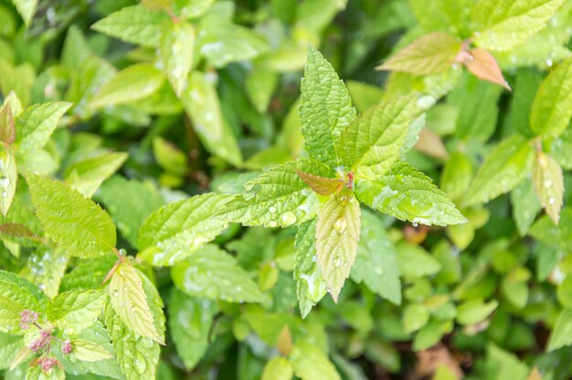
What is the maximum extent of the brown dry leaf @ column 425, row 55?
Approximately 0.035 m.
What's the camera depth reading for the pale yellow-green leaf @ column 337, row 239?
Approximately 0.273 m.
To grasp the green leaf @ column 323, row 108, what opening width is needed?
Approximately 0.018 m.
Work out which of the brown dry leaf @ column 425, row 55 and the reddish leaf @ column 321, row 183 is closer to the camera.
The reddish leaf.
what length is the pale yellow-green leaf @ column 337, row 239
Approximately 0.035 m.
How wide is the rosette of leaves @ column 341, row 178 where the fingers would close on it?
Approximately 0.076 m.
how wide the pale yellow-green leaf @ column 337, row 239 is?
Approximately 0.014 m.
